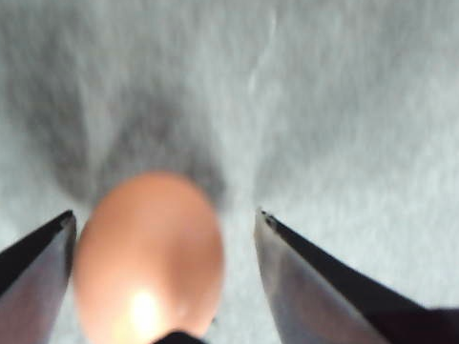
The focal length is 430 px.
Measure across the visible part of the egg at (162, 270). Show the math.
True span ≈ 3.7 cm
Edges: (73, 270), (223, 270)
Span in pixels = 223 - 73 = 150 px
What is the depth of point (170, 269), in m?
0.093
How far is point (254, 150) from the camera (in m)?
0.136
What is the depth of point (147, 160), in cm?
13.5
